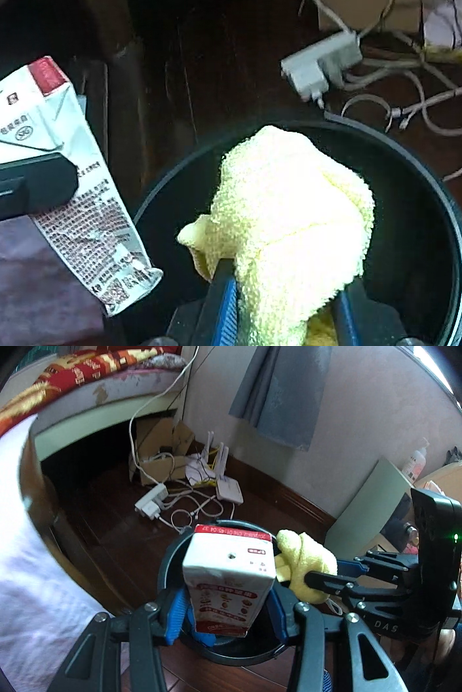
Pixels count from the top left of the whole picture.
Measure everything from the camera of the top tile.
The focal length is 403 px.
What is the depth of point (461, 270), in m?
0.22
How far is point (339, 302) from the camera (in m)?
0.10
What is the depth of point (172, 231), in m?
0.32
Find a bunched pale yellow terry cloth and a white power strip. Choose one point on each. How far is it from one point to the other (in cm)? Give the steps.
Bunched pale yellow terry cloth: at (285, 221), depth ≈ 10.8 cm
White power strip: at (321, 63), depth ≈ 64.0 cm
Gap across the image ≈ 19.4 cm
Depth gap = 64.0 − 10.8 = 53.2 cm
Straight-line distance = √(gap across the image² + depth gap²) = √(19.4² + 53.2²) = 56.6 cm
